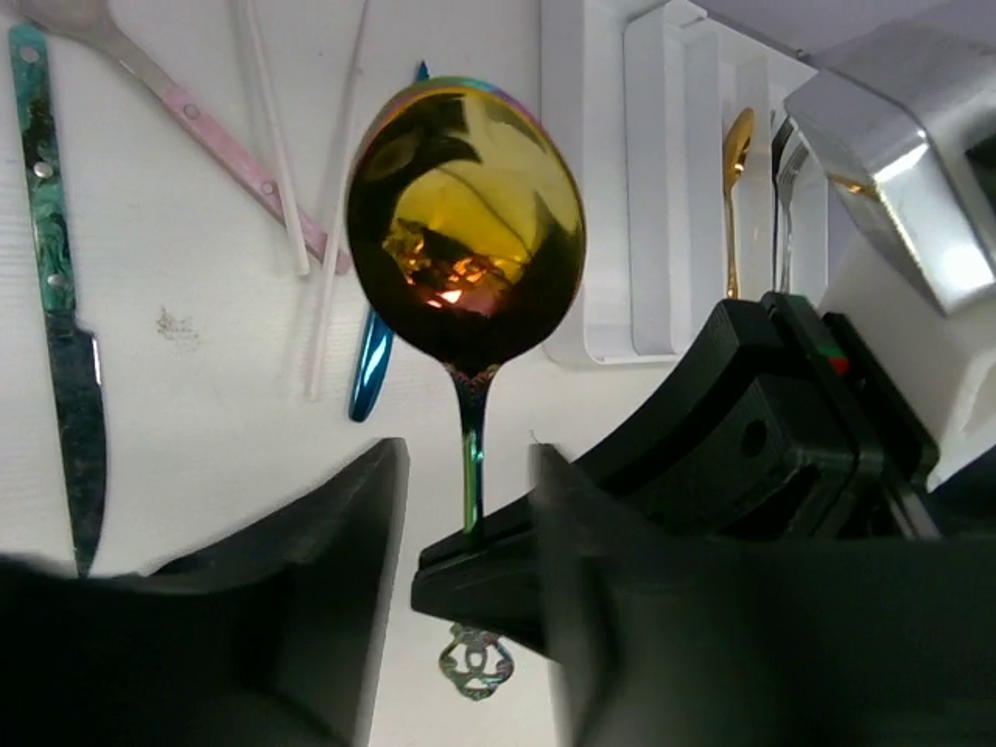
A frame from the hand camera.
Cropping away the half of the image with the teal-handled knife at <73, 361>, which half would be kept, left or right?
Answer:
Right.
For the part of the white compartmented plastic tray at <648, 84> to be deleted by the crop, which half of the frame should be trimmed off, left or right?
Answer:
Right.
